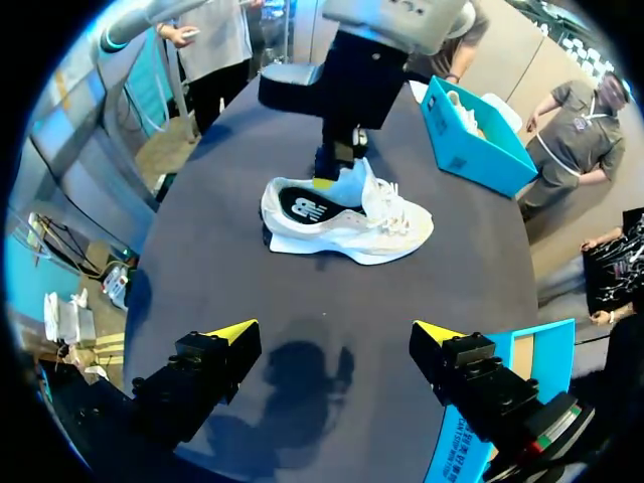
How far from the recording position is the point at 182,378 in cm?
4.5

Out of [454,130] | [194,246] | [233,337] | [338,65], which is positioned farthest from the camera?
[454,130]

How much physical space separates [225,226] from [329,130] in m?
0.28

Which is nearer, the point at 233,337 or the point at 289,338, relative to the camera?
the point at 233,337

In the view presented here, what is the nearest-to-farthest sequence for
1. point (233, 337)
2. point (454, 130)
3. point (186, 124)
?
point (233, 337), point (454, 130), point (186, 124)

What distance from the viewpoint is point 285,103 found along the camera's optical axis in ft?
0.45

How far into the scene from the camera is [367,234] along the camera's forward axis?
0.994 feet

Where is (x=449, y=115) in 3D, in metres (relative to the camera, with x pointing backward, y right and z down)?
(-0.415, 0.295, -0.345)

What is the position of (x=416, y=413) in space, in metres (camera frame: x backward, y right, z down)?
(-0.264, 0.138, 0.287)

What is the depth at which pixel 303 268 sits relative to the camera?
34.3 cm

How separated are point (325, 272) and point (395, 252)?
0.12 m

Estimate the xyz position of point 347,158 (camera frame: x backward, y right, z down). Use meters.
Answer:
(-0.155, 0.009, -0.069)

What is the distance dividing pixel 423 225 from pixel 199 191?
44.7cm

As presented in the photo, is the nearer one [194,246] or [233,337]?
[233,337]

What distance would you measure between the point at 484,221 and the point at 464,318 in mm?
256

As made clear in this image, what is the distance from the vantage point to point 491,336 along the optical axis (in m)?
0.32

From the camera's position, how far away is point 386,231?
31.1cm

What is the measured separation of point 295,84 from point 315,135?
1.239 ft

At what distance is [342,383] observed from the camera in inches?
10.99

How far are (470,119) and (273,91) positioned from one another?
24.57 inches

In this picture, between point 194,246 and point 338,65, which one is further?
point 194,246

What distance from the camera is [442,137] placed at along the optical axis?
1.510 ft

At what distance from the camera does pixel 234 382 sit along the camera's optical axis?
0.07m
